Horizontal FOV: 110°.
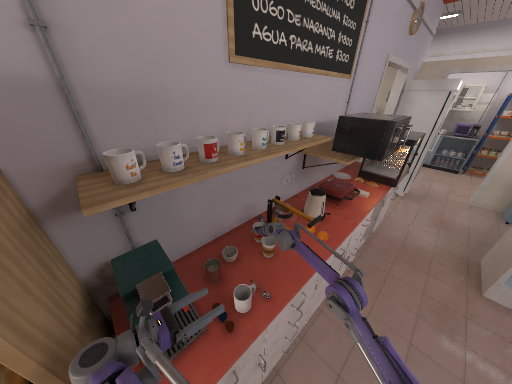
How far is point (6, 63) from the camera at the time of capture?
457 mm

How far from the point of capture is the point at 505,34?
379.1 centimetres

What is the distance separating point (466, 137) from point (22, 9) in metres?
6.758

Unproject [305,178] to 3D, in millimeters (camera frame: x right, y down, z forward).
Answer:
(488, -133, 1773)

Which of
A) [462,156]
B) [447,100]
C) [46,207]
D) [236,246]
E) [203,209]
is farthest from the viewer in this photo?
[462,156]

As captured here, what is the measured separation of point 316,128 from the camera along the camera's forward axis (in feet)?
5.176

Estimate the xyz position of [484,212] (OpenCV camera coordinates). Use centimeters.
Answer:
(390.2, 35.0, 307.4)

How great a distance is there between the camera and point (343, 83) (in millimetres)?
1614

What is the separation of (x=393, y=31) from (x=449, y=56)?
4.402 meters

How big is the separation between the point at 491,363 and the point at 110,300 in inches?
102.30

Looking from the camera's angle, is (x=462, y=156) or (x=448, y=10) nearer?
(x=448, y=10)

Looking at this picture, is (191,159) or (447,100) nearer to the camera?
(191,159)

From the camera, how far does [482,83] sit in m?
4.191

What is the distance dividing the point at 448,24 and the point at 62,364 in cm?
736.9

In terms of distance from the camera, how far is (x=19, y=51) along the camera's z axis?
1.519 ft

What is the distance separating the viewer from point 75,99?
0.558 meters

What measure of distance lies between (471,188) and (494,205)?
97.6 centimetres

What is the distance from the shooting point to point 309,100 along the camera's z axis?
1.365m

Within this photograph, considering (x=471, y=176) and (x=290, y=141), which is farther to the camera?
(x=471, y=176)

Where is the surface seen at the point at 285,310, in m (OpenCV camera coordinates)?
(0.150, 0.602, 0.914)

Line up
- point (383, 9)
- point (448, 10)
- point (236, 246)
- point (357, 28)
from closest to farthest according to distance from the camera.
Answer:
point (236, 246) < point (357, 28) < point (383, 9) < point (448, 10)

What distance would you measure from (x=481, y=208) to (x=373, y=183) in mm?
3046

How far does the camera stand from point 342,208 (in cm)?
154.2
